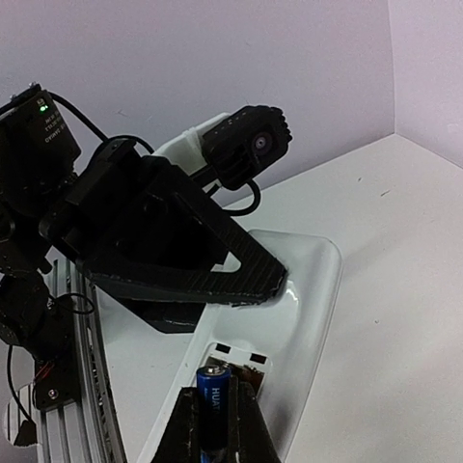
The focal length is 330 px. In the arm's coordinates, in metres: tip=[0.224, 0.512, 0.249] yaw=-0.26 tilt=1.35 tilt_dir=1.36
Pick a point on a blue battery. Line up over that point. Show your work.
Blue battery: at (214, 400)
Spot straight below the gripper: (213, 401)
Gap right in the picture ≈ 0.002 m
Gap up in the picture ≈ -0.004 m
Picture right, in the arm's axes = (cos(yaw), sin(yaw)) = (cos(-0.26), sin(-0.26)) = (0.966, -0.257)
Picture up, in the arm's axes = (-sin(yaw), cos(yaw)) = (0.257, 0.966)
Move = gap right × picture right + gap up × picture up = 0.002 × (0.966, -0.257) + (-0.004) × (0.257, 0.966) = (0.001, -0.004) m
Goal = tip + move = (0.224, 0.512) + (0.001, -0.004) = (0.225, 0.508) m
Length of the move = √(0.001² + (-0.004)²) = 0.004 m
Lined up already (within 0.02 m)? 0.004 < 0.02, so yes
